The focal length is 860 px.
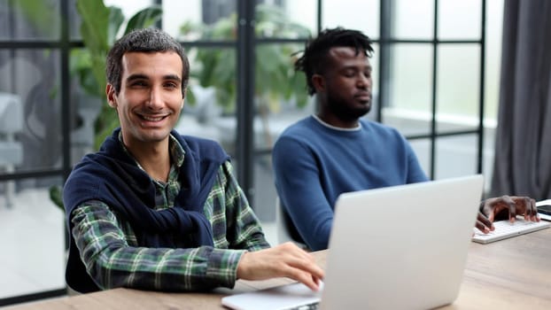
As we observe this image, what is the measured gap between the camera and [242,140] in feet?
12.7

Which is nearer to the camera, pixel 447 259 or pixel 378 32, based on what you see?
pixel 447 259

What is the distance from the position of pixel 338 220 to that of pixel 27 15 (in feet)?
7.34

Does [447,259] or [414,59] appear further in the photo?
[414,59]

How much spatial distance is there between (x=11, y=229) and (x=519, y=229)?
1971mm

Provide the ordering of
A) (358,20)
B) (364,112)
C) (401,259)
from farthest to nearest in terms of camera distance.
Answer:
(358,20), (364,112), (401,259)

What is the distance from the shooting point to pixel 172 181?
76.5 inches

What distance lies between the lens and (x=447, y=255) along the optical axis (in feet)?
4.99

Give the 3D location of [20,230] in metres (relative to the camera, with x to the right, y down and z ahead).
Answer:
(-0.98, 0.29, 3.31)

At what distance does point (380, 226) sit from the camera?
4.47ft

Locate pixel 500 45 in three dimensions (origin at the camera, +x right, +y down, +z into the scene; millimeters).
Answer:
(1263, -613, 4812)

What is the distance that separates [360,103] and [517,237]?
0.83 metres

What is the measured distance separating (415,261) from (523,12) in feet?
11.0

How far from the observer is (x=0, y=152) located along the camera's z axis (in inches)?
126

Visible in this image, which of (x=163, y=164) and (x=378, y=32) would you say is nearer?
(x=163, y=164)

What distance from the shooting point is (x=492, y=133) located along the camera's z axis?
497cm

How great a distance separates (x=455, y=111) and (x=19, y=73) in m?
2.53

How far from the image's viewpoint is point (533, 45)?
4.55 metres

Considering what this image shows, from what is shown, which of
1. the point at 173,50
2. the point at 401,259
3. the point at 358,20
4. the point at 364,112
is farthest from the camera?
the point at 358,20

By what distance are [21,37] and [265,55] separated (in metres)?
1.11

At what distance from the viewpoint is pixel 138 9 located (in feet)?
11.3

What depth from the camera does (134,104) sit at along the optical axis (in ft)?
6.12

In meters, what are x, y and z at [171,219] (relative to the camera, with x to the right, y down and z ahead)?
(-0.23, 0.14, 1.87)
